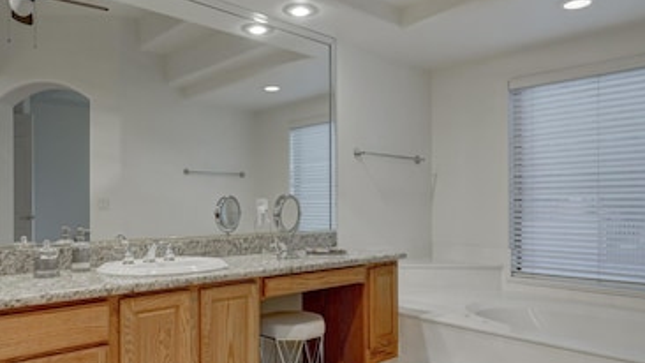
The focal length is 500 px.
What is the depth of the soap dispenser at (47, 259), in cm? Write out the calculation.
Edges: (47, 240), (47, 277)
True span ≈ 14.9 cm
Span in the image = 277 − 240 = 37 px
Distance from the camera = focal length × true span / span in the image = 500 × 14.9 / 37 = 201.4 cm
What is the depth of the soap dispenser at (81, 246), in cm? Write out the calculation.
Edges: (83, 226), (81, 271)
True span ≈ 19.4 cm
Span in the image = √((83 − 81)² + (271 − 226)²) = 45 px
Distance from the camera = focal length × true span / span in the image = 500 × 19.4 / 45 = 215.6 cm
